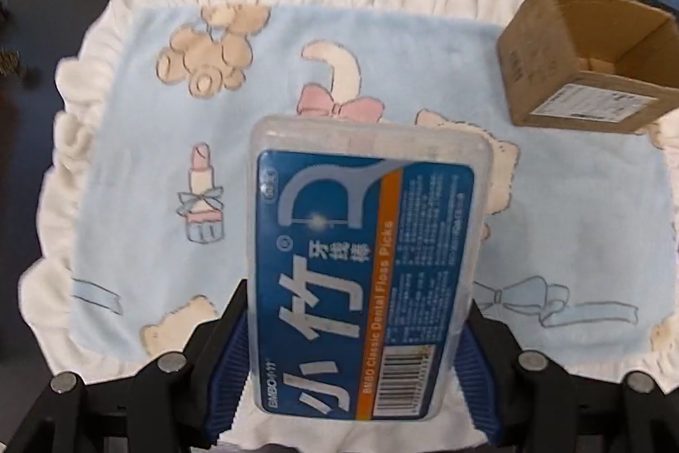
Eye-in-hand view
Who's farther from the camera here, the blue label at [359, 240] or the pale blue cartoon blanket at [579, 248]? The pale blue cartoon blanket is farther.
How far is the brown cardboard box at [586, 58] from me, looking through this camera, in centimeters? The brown cardboard box at [586, 58] sits about 41.6 centimeters away.
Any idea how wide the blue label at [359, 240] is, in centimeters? Maybe 4.6 centimeters.
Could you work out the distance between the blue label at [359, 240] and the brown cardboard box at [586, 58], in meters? roughly 0.486 meters
